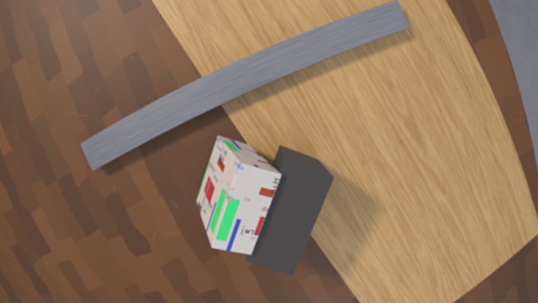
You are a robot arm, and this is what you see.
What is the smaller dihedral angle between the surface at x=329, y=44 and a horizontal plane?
0 degrees
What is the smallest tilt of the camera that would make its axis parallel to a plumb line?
9 degrees
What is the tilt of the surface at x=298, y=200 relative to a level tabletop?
0 degrees
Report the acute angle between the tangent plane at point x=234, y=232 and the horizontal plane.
19 degrees
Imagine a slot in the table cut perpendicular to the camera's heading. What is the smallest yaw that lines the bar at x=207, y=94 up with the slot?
24 degrees
